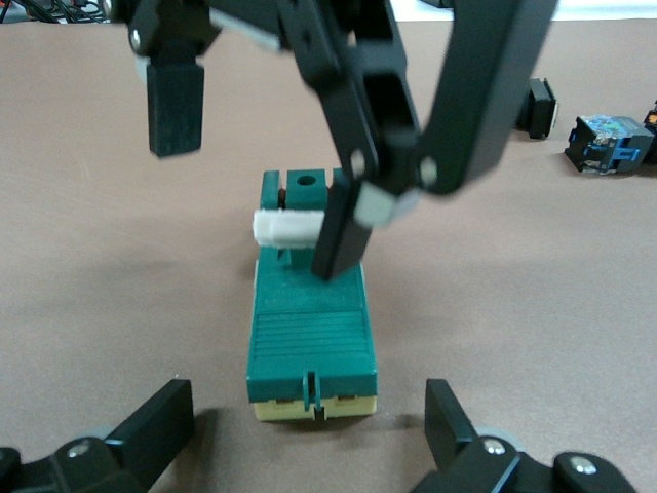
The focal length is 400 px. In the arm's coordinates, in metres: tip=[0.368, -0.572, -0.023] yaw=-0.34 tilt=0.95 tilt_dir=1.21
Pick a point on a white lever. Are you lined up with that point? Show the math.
White lever: at (288, 224)
Where the gripper would land if lowered straight down: (306, 401)
Error right in the image ~ -0.007 m
Error up in the image ~ 0.037 m
Image right, in the arm's axes = (cos(yaw), sin(yaw)) = (cos(-0.34), sin(-0.34)) = (0.943, -0.333)
Image up, in the arm's axes = (-sin(yaw), cos(yaw)) = (0.333, 0.943)
Move = error right * image right + error up * image up = -0.007 * (0.943, -0.333) + 0.037 * (0.333, 0.943) = (0.006, 0.037) m
Goal = tip + move = (0.368, -0.572) + (0.006, 0.037) = (0.374, -0.535) m
Distance to move = sqrt(0.006**2 + 0.037**2) = 0.037 m
Lined up (within 0.02 m)? 0.037 >= 0.02, so no
